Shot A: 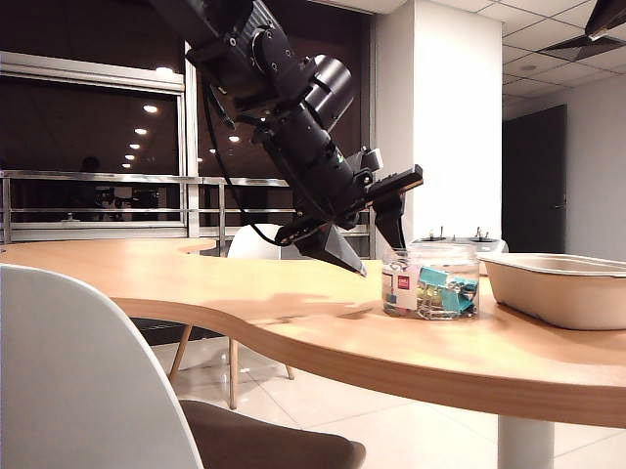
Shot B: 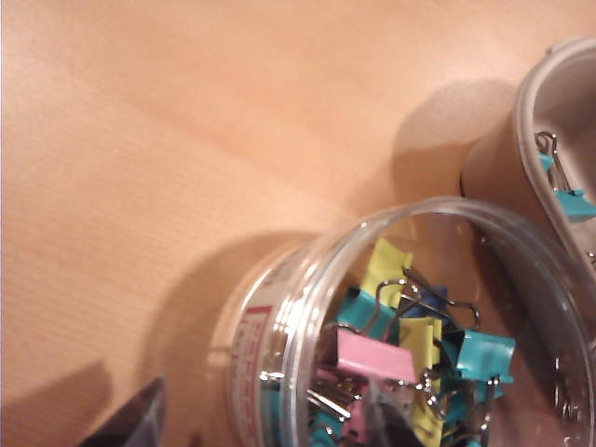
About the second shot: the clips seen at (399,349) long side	3 cm
